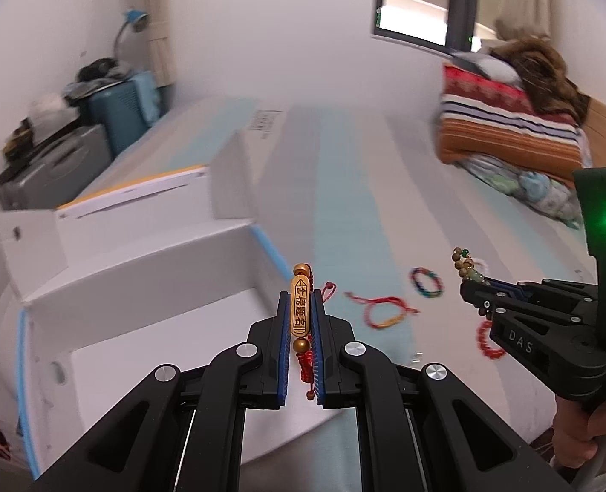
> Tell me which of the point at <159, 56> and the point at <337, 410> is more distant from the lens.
the point at <159, 56>
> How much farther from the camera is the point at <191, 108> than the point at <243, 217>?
662 millimetres
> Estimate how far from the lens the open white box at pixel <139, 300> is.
285 millimetres
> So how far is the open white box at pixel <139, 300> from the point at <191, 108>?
1045 millimetres
